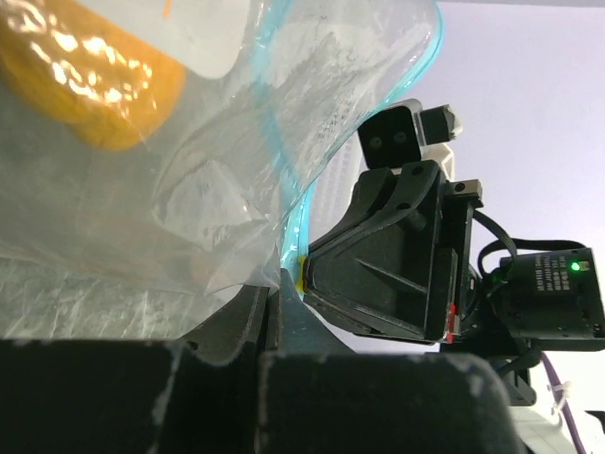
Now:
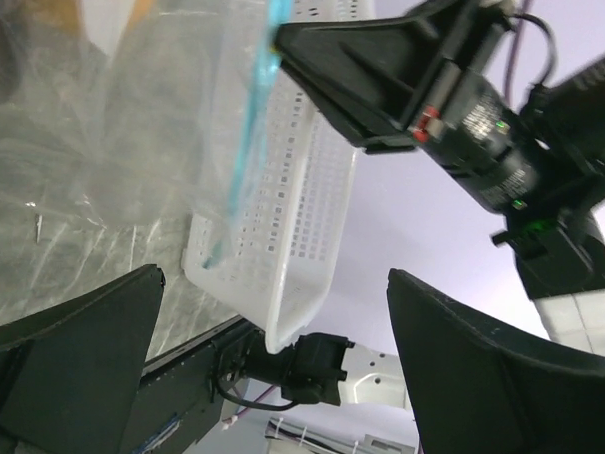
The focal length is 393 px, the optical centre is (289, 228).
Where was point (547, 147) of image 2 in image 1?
moved
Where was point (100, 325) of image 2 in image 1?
on the gripper
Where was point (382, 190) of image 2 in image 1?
hidden
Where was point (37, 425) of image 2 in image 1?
on the gripper
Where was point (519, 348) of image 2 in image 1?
on the gripper
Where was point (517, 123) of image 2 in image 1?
moved
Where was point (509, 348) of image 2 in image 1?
on the gripper
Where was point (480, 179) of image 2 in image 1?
moved
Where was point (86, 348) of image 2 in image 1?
on the gripper
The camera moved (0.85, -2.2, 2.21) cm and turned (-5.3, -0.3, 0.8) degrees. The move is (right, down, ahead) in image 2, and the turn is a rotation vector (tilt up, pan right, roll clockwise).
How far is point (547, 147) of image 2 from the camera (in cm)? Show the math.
Same point in image 1: it moved, so can't triangulate
Estimated depth ≈ 25.3 cm
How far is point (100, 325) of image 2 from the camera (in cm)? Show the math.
Same point in image 1: it moves with the camera, so can't triangulate
Estimated depth ≈ 10.1 cm
